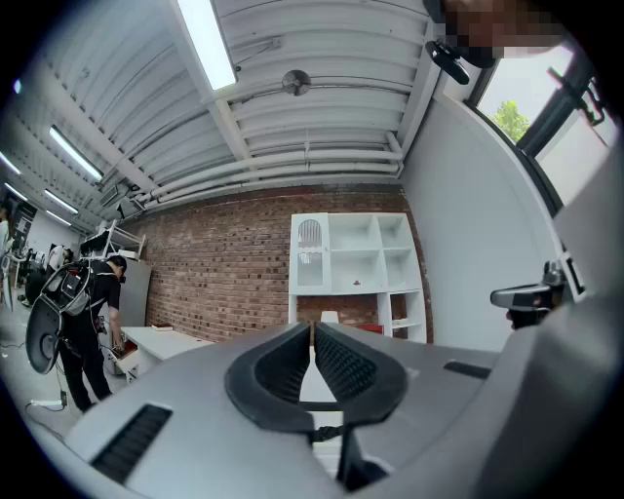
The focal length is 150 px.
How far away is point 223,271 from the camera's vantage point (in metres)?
1.439

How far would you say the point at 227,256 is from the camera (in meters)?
1.492

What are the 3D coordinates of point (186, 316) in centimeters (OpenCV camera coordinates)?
(-140.2, 76.9, 129.4)

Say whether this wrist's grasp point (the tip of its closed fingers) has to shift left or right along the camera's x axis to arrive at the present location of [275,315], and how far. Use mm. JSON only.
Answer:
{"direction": "left", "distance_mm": 328}

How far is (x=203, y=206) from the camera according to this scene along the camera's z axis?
5.871 feet

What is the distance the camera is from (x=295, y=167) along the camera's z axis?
1.453 m

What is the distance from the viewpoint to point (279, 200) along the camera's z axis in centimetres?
168.7

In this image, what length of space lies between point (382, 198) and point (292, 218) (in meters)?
1.127

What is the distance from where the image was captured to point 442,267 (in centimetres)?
107.1

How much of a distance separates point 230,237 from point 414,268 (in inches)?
72.87

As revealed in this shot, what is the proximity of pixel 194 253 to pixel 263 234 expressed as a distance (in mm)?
949

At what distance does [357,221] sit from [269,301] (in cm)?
109.4

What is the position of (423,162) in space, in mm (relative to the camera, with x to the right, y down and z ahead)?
(1158, -887, 1163)

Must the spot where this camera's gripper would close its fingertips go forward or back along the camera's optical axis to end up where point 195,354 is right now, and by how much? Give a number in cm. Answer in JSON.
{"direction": "back", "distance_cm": 5.8}

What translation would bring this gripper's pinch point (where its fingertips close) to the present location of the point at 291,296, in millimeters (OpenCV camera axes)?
(-146, 291, 906)

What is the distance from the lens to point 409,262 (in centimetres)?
108.7

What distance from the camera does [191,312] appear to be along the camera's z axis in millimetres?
1307

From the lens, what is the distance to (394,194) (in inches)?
63.23

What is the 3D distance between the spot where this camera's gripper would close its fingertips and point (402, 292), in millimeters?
1108

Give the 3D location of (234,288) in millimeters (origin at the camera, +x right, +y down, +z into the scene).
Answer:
(-768, 409, 1369)

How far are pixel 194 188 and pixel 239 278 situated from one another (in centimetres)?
135.4

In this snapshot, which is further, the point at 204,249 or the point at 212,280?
the point at 204,249

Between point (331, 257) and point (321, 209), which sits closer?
point (331, 257)

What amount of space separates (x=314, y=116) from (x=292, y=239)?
1.336 meters

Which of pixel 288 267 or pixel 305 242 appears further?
pixel 288 267
